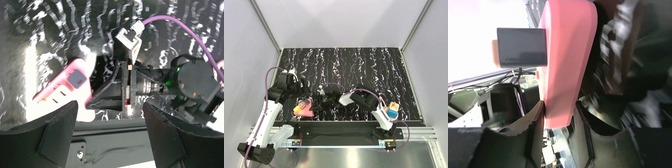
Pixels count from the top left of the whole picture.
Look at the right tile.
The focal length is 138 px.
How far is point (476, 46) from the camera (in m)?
0.50
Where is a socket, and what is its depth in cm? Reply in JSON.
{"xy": [565, 59], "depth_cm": 9.8}
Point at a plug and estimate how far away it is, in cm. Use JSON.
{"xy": [522, 47], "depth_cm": 10.0}
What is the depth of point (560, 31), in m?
0.08
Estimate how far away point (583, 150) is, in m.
0.09
